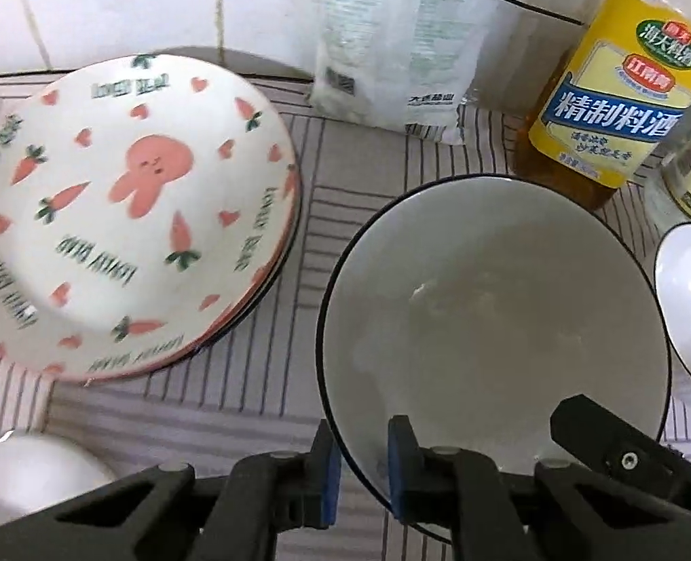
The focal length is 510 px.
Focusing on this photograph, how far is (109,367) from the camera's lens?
0.653 ft

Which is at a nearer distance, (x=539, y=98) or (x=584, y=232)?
(x=584, y=232)

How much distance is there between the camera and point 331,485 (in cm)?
10.2

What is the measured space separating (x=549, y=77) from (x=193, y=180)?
249mm

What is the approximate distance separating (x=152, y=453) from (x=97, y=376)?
5.9 cm

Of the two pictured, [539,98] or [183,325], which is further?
[539,98]

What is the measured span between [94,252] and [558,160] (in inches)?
10.98

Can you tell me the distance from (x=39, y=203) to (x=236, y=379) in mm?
156

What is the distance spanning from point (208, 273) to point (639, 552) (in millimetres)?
223

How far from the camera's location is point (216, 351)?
25.4 centimetres

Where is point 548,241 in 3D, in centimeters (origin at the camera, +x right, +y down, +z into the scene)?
(7.2, -1.5, 17.0)

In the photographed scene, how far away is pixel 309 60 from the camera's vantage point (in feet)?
1.101

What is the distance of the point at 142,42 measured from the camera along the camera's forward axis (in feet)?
1.051

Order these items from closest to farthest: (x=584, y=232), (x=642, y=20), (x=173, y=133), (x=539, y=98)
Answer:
(x=584, y=232), (x=642, y=20), (x=173, y=133), (x=539, y=98)

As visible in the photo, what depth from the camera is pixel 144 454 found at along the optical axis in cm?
22.8

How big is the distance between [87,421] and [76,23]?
27.8 cm

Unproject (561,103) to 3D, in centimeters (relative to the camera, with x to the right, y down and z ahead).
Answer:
(12.4, -10.5, 26.2)

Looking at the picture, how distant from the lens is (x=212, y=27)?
0.311m

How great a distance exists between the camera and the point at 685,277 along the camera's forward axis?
27.5 cm

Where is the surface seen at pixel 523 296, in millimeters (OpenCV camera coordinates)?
(64, 5, 174)

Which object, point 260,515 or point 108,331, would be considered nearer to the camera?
point 260,515

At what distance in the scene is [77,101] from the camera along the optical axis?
0.884 ft

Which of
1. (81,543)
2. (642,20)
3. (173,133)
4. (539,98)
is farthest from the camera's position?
(539,98)
